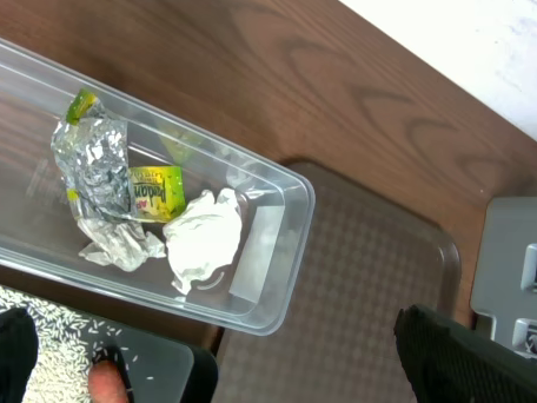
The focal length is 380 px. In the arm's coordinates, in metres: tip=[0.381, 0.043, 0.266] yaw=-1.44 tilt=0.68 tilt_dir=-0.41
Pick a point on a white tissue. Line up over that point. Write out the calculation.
White tissue: pixel (201, 233)
Spot straight below the gripper: (97, 261)
Offset right in the picture ≈ 0.090 m
Offset up in the picture ≈ 0.025 m
Picture right, in the arm's axes = (cos(yaw), sin(yaw)) = (cos(-1.44), sin(-1.44)) = (0.130, -0.991)
Picture up, in the arm's axes = (-sin(yaw), cos(yaw)) = (0.991, 0.130)
Move = offset right × picture right + offset up × picture up = 0.090 × (0.130, -0.991) + 0.025 × (0.991, 0.130) = (0.036, -0.086) m
Goal = tip + move = (0.381, 0.043) + (0.036, -0.086) = (0.417, -0.043) m
Length of the move = √(0.036² + (-0.086)²) = 0.093 m
Already lined up (within 0.02 m)? 0.093 ≥ 0.02, so no
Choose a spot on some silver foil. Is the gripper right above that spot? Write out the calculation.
Silver foil: pixel (88, 144)
Spot straight below the gripper: (97, 261)
Offset right in the picture ≈ -0.017 m
Offset up in the picture ≈ 0.088 m
Picture right, in the arm's axes = (cos(yaw), sin(yaw)) = (cos(-1.44), sin(-1.44)) = (0.130, -0.991)
Picture up, in the arm's axes = (-sin(yaw), cos(yaw)) = (0.991, 0.130)
Move = offset right × picture right + offset up × picture up = -0.017 × (0.130, -0.991) + 0.088 × (0.991, 0.130) = (0.085, 0.028) m
Goal = tip + move = (0.381, 0.043) + (0.085, 0.028) = (0.466, 0.071) m
Length of the move = √(0.085² + 0.028²) = 0.089 m
Lined up (within 0.02 m)? 0.089 ≥ 0.02, so no
